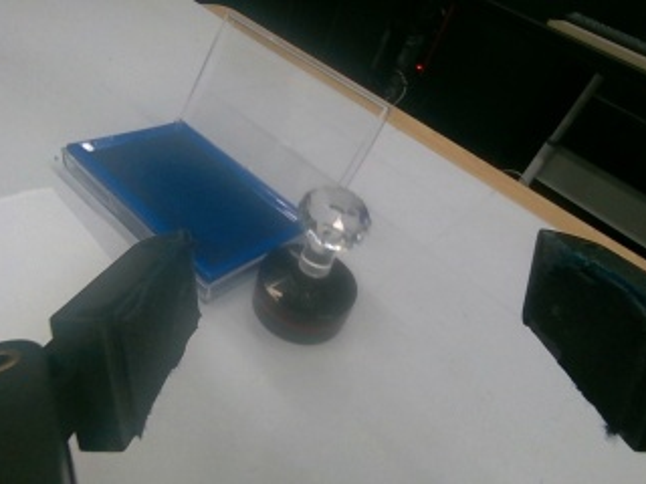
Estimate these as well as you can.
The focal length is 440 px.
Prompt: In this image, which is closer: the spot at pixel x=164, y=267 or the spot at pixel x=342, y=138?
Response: The spot at pixel x=164, y=267

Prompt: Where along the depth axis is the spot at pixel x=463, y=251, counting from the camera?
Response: 32.8 cm

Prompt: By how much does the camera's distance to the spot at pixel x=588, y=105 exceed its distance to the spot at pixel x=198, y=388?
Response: 125.5 cm

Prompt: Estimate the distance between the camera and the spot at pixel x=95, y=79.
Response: 36.0 cm

